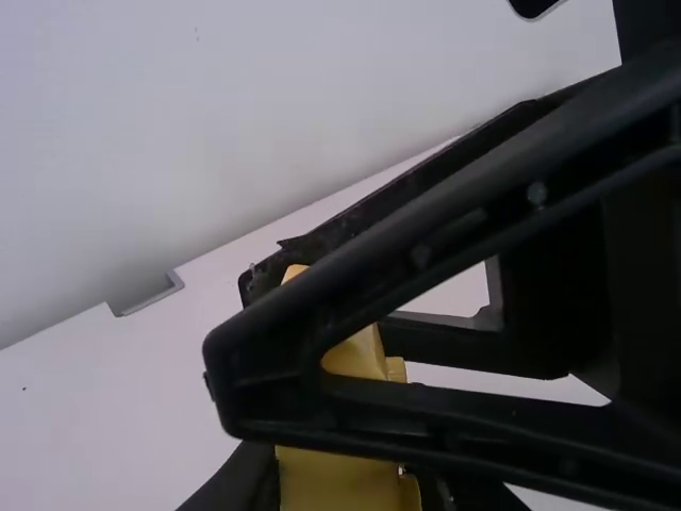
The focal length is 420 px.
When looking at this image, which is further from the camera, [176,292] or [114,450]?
[176,292]

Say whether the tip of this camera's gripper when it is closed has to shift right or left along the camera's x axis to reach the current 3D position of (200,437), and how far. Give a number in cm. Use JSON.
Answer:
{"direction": "left", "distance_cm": 10.7}

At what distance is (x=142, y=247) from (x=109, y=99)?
0.14 metres

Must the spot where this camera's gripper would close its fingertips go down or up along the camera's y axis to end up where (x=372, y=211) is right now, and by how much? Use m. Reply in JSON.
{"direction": "up", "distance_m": 0.045}

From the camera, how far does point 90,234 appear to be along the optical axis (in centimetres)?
36.9

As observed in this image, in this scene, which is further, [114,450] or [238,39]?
[238,39]

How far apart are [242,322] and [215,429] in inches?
11.17

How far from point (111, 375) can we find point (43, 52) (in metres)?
0.24

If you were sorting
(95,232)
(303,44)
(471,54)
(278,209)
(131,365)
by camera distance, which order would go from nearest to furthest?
(131,365) → (95,232) → (303,44) → (278,209) → (471,54)

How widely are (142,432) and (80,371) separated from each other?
8.5cm

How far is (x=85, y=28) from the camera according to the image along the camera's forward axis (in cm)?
29.2

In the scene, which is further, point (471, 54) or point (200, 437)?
point (471, 54)

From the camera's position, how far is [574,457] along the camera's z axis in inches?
2.05

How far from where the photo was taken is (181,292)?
40.0 cm

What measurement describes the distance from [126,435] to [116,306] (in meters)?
0.14

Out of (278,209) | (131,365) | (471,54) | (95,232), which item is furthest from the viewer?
(471,54)

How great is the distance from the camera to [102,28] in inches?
11.73

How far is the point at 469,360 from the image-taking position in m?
0.10

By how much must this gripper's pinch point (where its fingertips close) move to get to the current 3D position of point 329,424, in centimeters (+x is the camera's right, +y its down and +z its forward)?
(-0.3, -1.3, -4.0)

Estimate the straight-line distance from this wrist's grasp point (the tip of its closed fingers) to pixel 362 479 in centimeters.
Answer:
2.6

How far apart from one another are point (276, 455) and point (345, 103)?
471 millimetres

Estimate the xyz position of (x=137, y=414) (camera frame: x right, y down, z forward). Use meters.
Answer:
(-0.157, 0.115, 0.306)

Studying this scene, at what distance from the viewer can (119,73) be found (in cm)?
32.0

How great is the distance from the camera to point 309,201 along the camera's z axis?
53.1 cm

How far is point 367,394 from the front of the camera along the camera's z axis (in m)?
0.06

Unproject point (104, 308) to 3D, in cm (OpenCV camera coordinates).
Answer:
(-22.8, 4.5, 38.3)

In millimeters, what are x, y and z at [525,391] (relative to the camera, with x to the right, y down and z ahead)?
(139, 104, 327)
